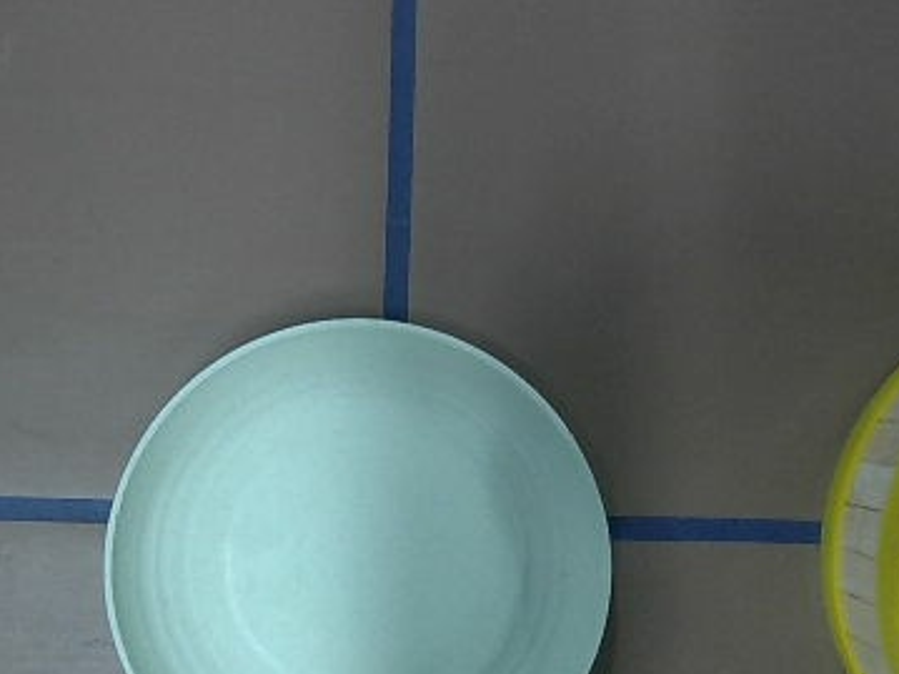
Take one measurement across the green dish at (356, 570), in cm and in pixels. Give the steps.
Physical size ≈ 20.1 cm
Opposite edges: (106, 568), (609, 568)
Apparent size = 609 - 106 = 503 px
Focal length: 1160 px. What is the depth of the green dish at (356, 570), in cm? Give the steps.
Distance = focal length · physical size / apparent size = 1160 · 20.1 / 503 = 46.4 cm
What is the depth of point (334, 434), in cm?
47.9
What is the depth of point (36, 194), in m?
0.475
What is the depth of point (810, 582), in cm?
48.7
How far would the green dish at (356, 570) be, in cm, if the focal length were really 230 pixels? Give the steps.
Distance = focal length · physical size / apparent size = 230 · 20.1 / 503 = 9.2 cm
